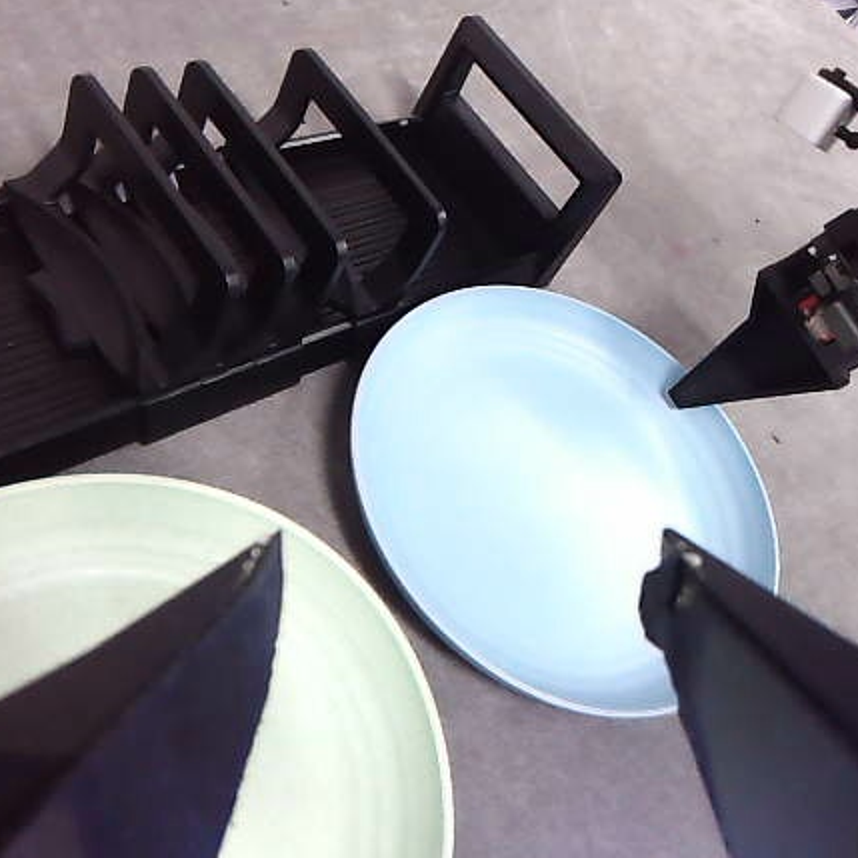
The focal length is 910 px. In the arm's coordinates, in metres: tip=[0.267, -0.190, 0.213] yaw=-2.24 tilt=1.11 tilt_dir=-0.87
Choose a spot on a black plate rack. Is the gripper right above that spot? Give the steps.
Black plate rack: pixel (119, 277)
Where the gripper would land: below the image
Error right in the image ~ -0.079 m
Error up in the image ~ 0.200 m
Image right, in the arm's axes = (cos(yaw), sin(yaw)) = (cos(-2.24), sin(-2.24)) = (-0.620, -0.784)
Image up, in the arm's axes = (-sin(yaw), cos(yaw)) = (0.784, -0.620)
Move = error right * image right + error up * image up = -0.079 * (-0.620, -0.784) + 0.200 * (0.784, -0.620) = (0.206, -0.062) m
Target = tip + move = (0.267, -0.190) + (0.206, -0.062) = (0.473, -0.252) m
Length of the move = sqrt(0.206**2 + (-0.062)**2) = 0.215 m
Lined up (within 0.02 m)? 0.215 >= 0.02, so no
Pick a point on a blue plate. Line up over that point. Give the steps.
Blue plate: pixel (557, 479)
Where the gripper would land: below the image
Error right in the image ~ 0.116 m
Error up in the image ~ 0.172 m
Image right, in the arm's axes = (cos(yaw), sin(yaw)) = (cos(-2.24), sin(-2.24)) = (-0.620, -0.784)
Image up, in the arm's axes = (-sin(yaw), cos(yaw)) = (0.784, -0.620)
Move = error right * image right + error up * image up = 0.116 * (-0.620, -0.784) + 0.172 * (0.784, -0.620) = (0.063, -0.198) m
Target = tip + move = (0.267, -0.190) + (0.063, -0.198) = (0.330, -0.388) m
Length of the move = sqrt(0.063**2 + (-0.198)**2) = 0.208 m
Lined up before moving (within 0.02 m)? 0.208 >= 0.02, so no
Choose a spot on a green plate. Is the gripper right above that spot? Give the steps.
Green plate: pixel (37, 589)
Where the gripper would land: below the image
Error right in the image ~ -0.072 m
Error up in the image ~ 0.080 m
Image right, in the arm's axes = (cos(yaw), sin(yaw)) = (cos(-2.24), sin(-2.24)) = (-0.620, -0.784)
Image up, in the arm's axes = (-sin(yaw), cos(yaw)) = (0.784, -0.620)
Move = error right * image right + error up * image up = -0.072 * (-0.620, -0.784) + 0.080 * (0.784, -0.620) = (0.107, 0.007) m
Target = tip + move = (0.267, -0.190) + (0.107, 0.007) = (0.374, -0.183) m
Length of the move = sqrt(0.107**2 + 0.007**2) = 0.107 m
Lined up (within 0.02 m)? 0.107 >= 0.02, so no
